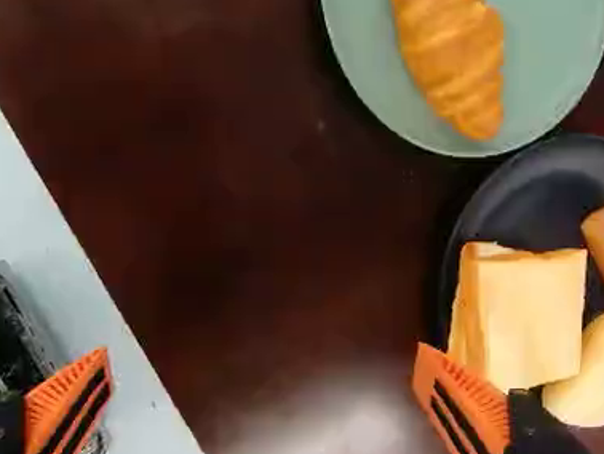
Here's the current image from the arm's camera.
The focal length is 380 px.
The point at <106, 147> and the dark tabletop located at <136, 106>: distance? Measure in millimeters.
37 millimeters
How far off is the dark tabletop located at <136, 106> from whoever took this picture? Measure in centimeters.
27.5 centimeters
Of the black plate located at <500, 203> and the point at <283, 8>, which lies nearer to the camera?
the point at <283, 8>
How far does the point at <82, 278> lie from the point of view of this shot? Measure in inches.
35.6 inches
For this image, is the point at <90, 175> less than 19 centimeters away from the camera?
no
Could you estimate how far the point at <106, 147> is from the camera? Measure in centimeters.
27.0 centimeters
